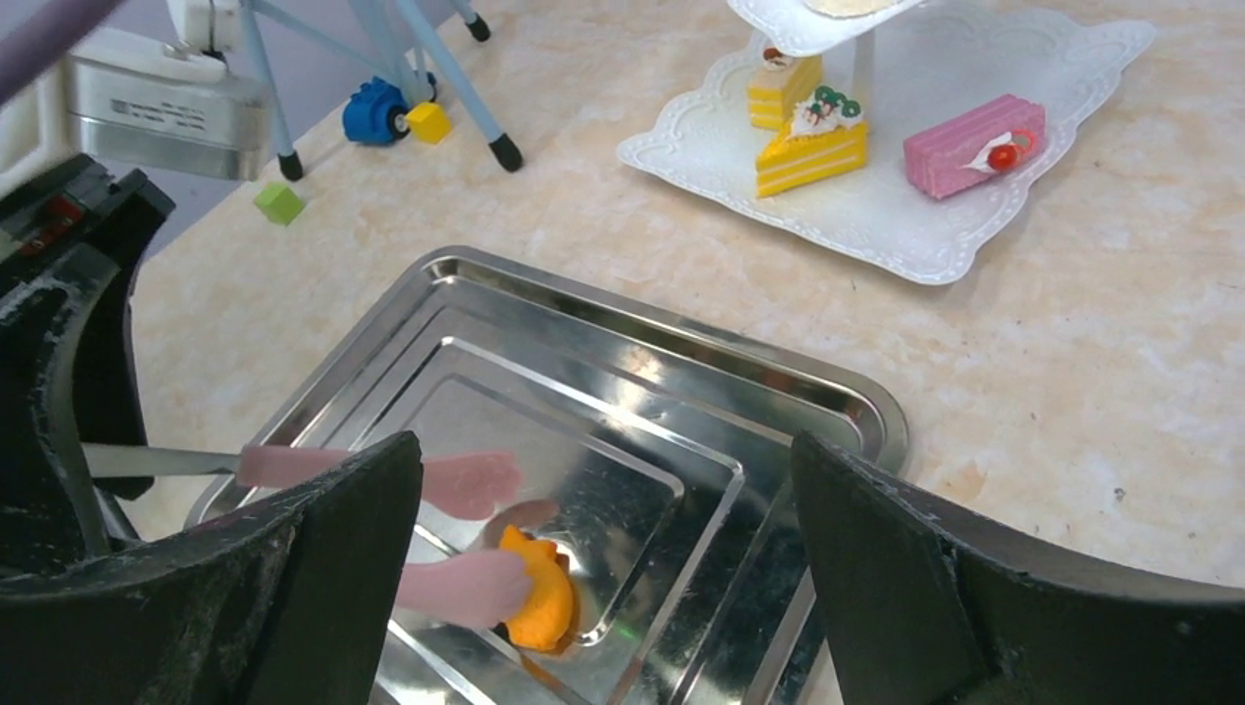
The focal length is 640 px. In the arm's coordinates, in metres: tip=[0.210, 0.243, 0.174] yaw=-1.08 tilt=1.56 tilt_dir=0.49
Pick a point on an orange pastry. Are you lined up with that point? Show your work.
Orange pastry: pixel (538, 627)
Where the gripper would land if lowered straight down: (714, 638)
Error right in the image ≈ -0.073 m
Error up in the image ≈ 0.005 m
Image right, in the arm's axes = (cos(yaw), sin(yaw)) = (cos(-1.08), sin(-1.08)) = (0.471, -0.882)
Image up, in the arm's axes = (-sin(yaw), cos(yaw)) = (0.882, 0.471)
Move = error right × image right + error up × image up = -0.073 × (0.471, -0.882) + 0.005 × (0.882, 0.471) = (-0.030, 0.067) m
Target = tip + move = (0.210, 0.243) + (-0.030, 0.067) = (0.180, 0.310) m
Distance to move = √((-0.030)² + 0.067²) = 0.073 m
Lined up (within 0.02 m)? 0.073 ≥ 0.02, so no
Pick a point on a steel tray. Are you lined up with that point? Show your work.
Steel tray: pixel (646, 410)
Where the gripper would land if lowered straight down: (714, 638)
Error right in the image ≈ -0.025 m
Error up in the image ≈ 0.117 m
Image right, in the arm's axes = (cos(yaw), sin(yaw)) = (cos(-1.08), sin(-1.08)) = (0.471, -0.882)
Image up, in the arm's axes = (-sin(yaw), cos(yaw)) = (0.882, 0.471)
Move = error right × image right + error up × image up = -0.025 × (0.471, -0.882) + 0.117 × (0.882, 0.471) = (0.091, 0.077) m
Target = tip + move = (0.210, 0.243) + (0.091, 0.077) = (0.301, 0.320) m
Distance to move = √(0.091² + 0.077²) = 0.119 m
Lined up (within 0.02 m)? 0.119 ≥ 0.02, so no
